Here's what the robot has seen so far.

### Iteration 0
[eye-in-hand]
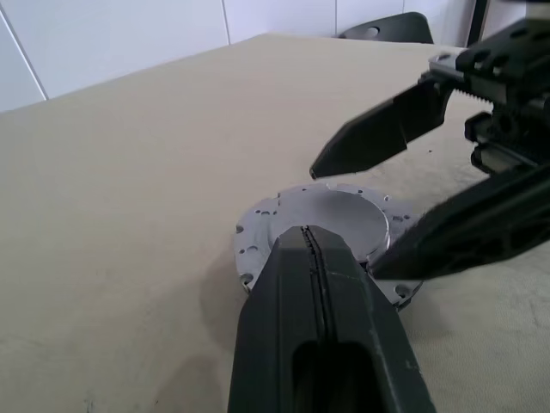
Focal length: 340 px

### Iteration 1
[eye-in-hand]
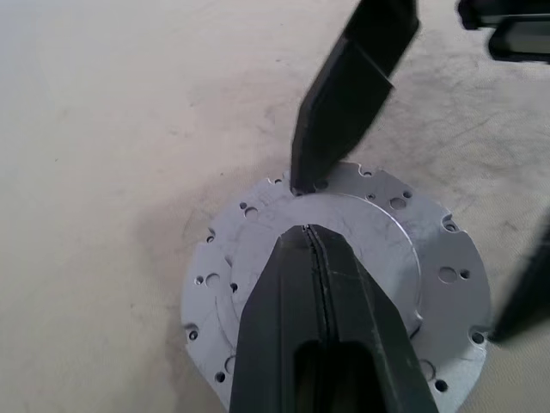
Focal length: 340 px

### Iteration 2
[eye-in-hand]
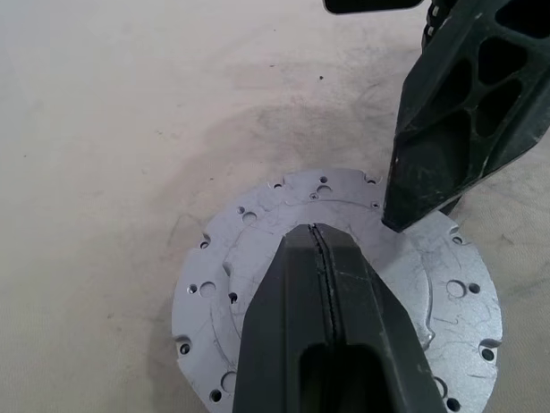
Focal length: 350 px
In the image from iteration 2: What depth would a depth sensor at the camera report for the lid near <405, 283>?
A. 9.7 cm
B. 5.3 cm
A.
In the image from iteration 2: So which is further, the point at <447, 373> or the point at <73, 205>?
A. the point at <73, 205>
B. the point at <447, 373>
A.
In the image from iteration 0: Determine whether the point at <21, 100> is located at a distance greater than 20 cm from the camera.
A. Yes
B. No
A.
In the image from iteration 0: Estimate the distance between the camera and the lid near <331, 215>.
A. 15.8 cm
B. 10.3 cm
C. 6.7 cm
A.
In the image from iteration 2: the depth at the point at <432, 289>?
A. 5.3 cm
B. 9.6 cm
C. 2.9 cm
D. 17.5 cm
B.
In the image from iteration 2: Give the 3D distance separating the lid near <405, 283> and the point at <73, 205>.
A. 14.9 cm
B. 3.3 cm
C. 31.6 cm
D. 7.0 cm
A.
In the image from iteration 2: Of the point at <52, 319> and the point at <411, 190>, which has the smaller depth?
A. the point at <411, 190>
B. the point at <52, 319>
A.
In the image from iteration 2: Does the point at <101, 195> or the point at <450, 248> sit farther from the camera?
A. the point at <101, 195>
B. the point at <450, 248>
A.
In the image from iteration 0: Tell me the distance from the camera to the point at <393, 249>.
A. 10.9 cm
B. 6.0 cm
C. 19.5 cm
A.
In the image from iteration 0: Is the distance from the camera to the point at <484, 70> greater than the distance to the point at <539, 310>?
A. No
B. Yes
A.
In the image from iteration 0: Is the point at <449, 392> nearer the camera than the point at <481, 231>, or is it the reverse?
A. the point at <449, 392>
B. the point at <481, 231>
B.
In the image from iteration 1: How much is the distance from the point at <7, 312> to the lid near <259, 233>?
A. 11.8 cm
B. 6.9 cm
A.
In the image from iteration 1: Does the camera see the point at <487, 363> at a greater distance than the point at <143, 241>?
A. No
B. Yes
A.
